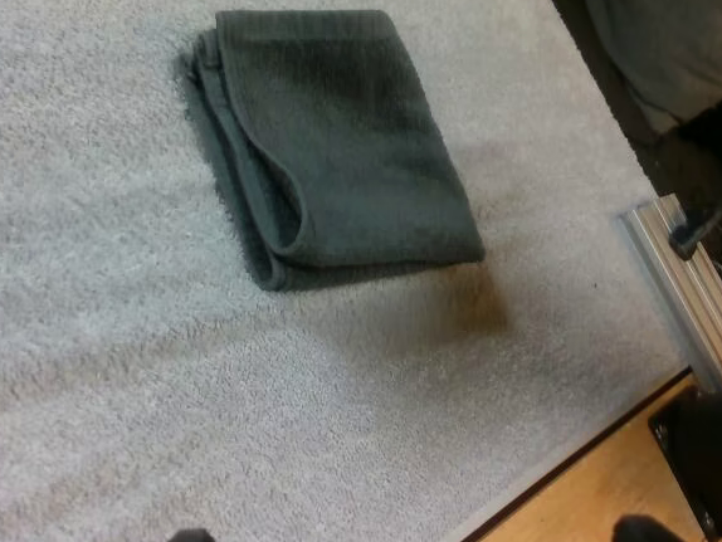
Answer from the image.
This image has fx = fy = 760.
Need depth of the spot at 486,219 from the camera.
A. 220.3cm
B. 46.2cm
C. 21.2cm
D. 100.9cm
B
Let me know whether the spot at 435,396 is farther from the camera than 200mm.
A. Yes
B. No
A
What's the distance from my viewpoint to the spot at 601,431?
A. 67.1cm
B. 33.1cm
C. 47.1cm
C
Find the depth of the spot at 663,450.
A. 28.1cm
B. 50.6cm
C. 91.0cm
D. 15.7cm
B
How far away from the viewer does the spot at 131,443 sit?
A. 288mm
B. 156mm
A
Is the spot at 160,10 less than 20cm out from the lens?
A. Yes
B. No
B
